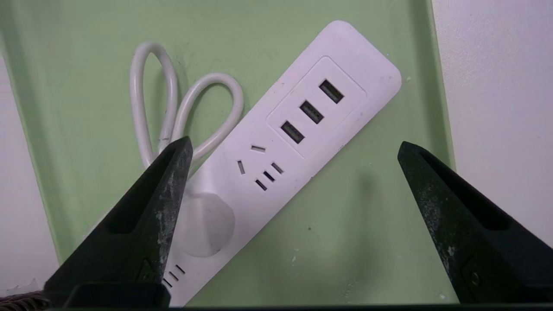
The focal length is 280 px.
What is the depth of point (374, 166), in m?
0.170
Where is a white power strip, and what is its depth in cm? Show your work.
Pixel: (338, 83)
Opposite edges: (230, 133), (293, 196)
Apparent size = sqrt((293 - 230)^2 + (196 - 133)^2) = 89 px
Actual size: about 4.8 cm
Distance = focal length * actual size / apparent size = 280 * 4.8 / 89 = 15.1 cm
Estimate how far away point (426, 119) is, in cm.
16.2
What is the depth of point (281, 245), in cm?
18.5
